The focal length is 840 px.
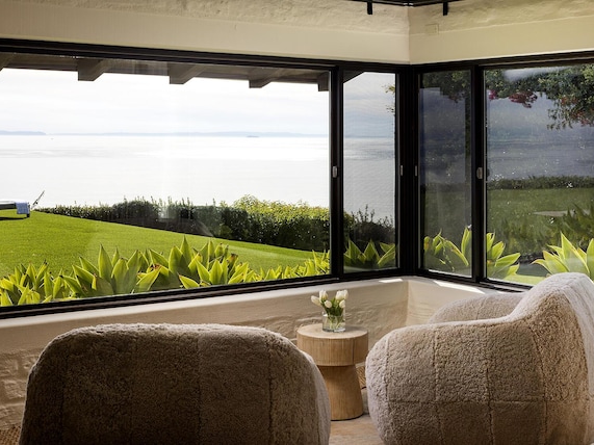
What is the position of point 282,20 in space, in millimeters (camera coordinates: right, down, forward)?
(-103, -1435, 5976)

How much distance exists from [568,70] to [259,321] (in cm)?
270

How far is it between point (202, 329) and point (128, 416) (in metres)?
0.41

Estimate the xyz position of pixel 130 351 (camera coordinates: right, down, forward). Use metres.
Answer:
(-0.51, 0.40, 2.59)

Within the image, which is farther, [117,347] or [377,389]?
[377,389]

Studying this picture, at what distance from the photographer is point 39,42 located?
16.6ft

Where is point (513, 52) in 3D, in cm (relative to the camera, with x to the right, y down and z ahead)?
(152, -119, 591)

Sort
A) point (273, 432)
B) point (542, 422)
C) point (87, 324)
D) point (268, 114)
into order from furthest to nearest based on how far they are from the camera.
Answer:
point (268, 114), point (87, 324), point (542, 422), point (273, 432)

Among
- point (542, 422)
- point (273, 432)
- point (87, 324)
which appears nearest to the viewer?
point (273, 432)

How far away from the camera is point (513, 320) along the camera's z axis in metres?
4.04

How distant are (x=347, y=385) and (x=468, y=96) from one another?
2.49 meters

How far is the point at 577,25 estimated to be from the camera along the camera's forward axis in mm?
5499

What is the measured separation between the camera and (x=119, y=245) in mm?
5521

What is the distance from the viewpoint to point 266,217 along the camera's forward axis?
243 inches

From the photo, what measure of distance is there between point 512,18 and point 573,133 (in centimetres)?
94

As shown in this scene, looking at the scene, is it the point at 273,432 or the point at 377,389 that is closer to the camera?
the point at 273,432

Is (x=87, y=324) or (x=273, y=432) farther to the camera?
(x=87, y=324)

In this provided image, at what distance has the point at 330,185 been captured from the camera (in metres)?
6.43

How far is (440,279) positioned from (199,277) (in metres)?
1.95

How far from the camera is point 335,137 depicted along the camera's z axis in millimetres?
6403

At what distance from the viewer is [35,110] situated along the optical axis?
204 inches

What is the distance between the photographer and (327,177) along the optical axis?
6.42m

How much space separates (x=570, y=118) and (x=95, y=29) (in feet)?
10.3
